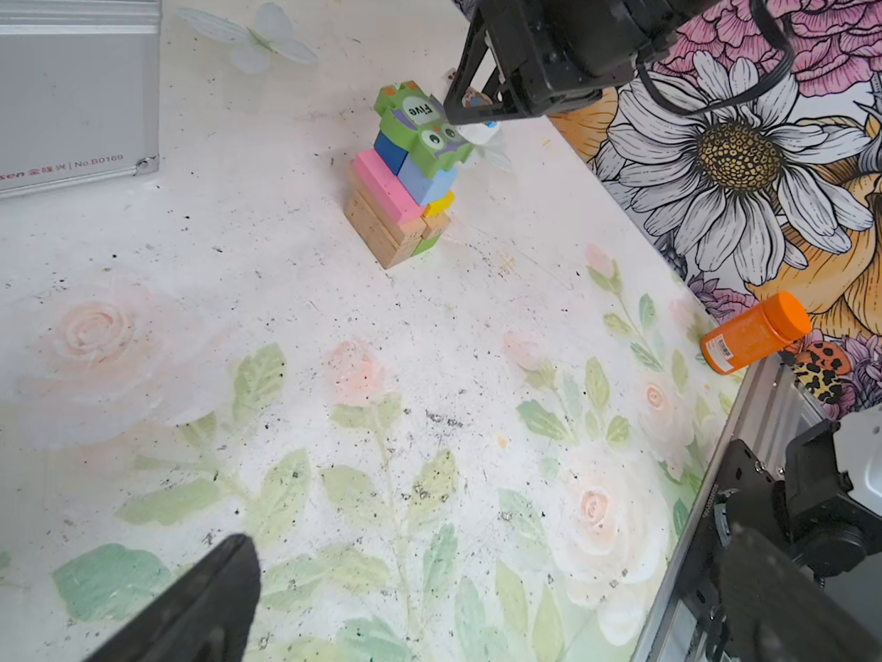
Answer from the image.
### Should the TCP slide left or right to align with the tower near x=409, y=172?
Left.

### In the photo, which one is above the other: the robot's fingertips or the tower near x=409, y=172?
The tower near x=409, y=172.

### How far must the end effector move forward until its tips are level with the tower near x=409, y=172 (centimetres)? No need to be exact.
31 centimetres.

